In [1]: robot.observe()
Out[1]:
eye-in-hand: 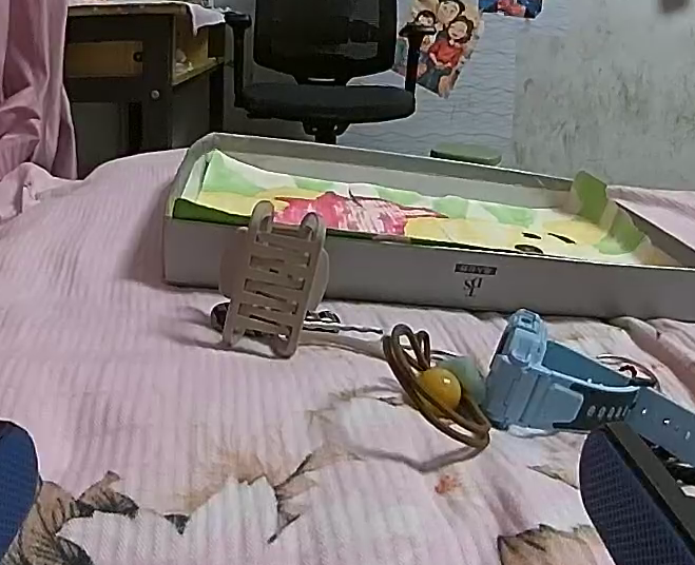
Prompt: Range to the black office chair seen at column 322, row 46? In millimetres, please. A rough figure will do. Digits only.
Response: 2006

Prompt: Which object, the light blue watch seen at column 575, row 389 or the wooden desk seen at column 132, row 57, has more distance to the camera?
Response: wooden desk

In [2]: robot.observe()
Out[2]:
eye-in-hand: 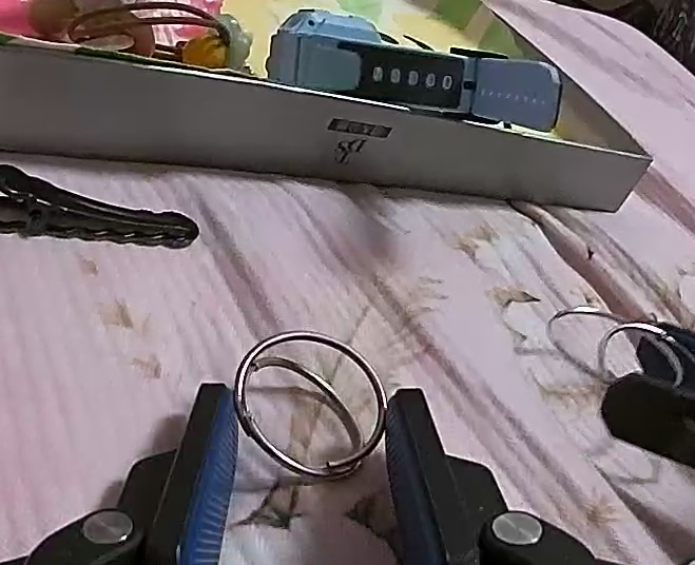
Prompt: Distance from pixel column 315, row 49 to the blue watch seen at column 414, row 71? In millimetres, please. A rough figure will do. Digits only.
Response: 34

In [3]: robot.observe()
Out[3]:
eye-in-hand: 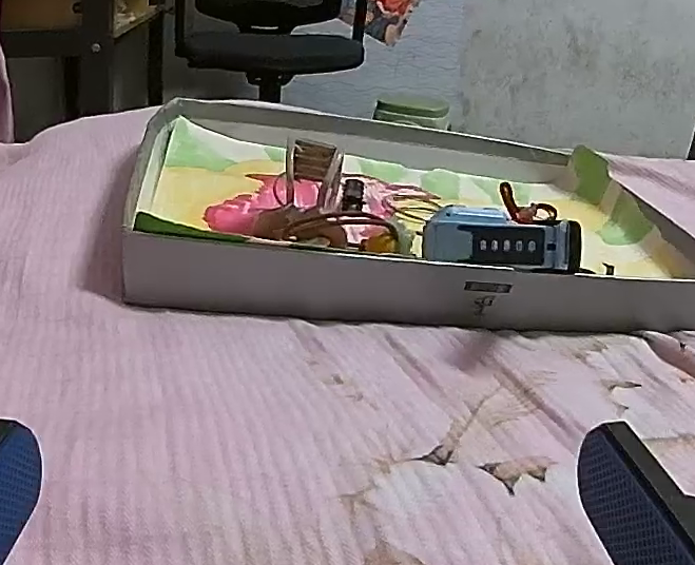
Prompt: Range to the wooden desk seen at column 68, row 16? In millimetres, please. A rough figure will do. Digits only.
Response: 959

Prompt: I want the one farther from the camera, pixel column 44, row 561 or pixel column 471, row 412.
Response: pixel column 471, row 412

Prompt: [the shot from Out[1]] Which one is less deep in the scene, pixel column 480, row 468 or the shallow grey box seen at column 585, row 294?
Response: pixel column 480, row 468

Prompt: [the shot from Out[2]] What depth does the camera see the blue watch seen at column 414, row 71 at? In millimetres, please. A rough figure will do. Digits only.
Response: 204

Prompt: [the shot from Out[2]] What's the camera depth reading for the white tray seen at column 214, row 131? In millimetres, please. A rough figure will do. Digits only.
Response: 189

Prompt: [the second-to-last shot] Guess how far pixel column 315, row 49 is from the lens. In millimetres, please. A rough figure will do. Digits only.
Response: 207

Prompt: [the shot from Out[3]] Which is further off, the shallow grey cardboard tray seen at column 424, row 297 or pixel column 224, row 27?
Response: pixel column 224, row 27

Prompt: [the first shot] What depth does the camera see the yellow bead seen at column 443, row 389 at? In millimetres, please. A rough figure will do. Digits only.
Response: 236

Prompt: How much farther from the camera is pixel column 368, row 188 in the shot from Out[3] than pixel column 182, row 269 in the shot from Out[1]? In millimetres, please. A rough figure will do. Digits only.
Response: 128

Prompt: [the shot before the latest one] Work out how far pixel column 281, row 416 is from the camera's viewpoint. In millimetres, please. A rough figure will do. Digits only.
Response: 124

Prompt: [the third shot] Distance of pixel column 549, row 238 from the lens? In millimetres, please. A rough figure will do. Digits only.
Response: 294

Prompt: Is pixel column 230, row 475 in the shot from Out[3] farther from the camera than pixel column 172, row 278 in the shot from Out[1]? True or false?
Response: False.

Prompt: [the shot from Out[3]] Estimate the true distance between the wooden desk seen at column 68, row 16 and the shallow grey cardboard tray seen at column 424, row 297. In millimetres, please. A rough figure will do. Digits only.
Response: 948

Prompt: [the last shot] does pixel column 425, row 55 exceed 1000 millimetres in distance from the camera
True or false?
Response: True.

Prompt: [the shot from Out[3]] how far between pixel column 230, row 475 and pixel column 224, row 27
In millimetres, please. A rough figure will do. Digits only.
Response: 2010

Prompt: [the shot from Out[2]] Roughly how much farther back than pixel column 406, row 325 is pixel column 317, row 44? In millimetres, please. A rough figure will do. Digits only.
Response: 36

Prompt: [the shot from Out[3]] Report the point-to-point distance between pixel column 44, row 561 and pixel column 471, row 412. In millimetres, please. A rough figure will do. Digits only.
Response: 149

